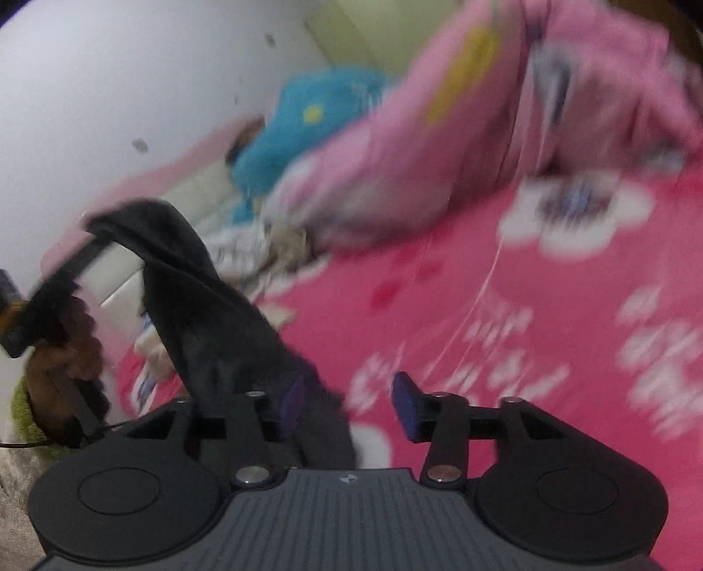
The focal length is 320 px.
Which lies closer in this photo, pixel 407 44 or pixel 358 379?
pixel 358 379

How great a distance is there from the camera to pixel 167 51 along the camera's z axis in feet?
3.685

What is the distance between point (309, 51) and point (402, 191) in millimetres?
2158

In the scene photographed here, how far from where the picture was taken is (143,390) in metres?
0.564

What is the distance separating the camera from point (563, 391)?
0.561ft

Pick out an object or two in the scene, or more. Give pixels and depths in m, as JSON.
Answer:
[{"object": "pink flowered bedsheet", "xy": [527, 330], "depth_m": 0.238}]

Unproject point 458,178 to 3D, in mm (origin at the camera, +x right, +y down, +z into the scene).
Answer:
(188, -211, 516)

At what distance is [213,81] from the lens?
1.338 metres

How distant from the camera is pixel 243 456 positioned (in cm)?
6.1

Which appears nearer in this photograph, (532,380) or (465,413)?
(465,413)

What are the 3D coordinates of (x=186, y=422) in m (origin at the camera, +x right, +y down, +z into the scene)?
(-0.041, 0.031, 0.072)

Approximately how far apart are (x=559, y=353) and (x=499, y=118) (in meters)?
0.440

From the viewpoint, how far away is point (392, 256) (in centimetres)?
49.8

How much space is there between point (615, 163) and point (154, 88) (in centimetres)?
172.0

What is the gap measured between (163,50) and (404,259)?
5.648 ft

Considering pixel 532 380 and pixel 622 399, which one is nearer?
pixel 622 399

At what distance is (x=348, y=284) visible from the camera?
492 millimetres

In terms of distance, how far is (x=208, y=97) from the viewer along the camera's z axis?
132.2 cm
